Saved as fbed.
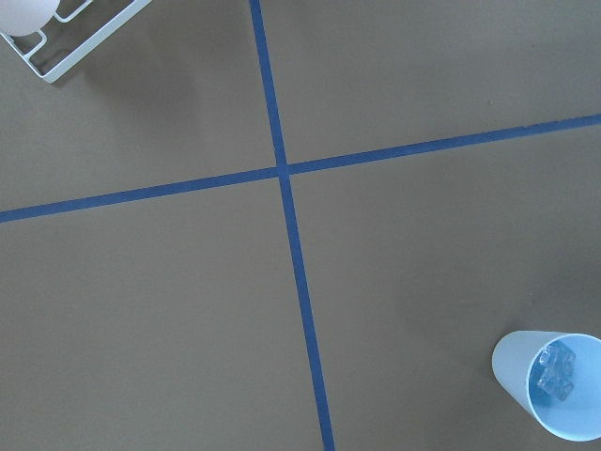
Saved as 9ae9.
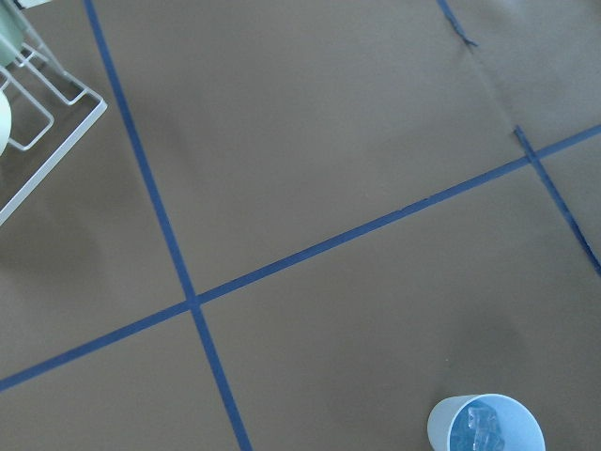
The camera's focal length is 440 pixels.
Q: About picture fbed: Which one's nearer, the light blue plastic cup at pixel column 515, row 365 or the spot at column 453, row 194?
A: The light blue plastic cup at pixel column 515, row 365
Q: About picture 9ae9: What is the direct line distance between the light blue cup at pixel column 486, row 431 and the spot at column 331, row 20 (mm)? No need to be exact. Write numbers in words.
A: Four hundred seventy-one millimetres
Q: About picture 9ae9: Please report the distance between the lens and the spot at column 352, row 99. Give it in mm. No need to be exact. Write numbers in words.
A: Five hundred millimetres
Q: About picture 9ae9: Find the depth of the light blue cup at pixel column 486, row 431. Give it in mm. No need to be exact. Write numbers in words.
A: Three hundred eighty-eight millimetres
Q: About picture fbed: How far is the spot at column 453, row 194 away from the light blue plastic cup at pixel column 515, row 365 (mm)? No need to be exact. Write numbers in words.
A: One hundred fifty-six millimetres
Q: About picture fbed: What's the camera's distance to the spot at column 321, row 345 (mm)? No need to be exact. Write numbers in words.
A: Three hundred ninety-nine millimetres
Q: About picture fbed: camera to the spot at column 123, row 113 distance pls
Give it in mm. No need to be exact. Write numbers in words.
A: Four hundred eleven millimetres
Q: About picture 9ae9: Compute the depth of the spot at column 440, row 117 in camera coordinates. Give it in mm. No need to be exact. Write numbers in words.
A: Four hundred ninety-nine millimetres
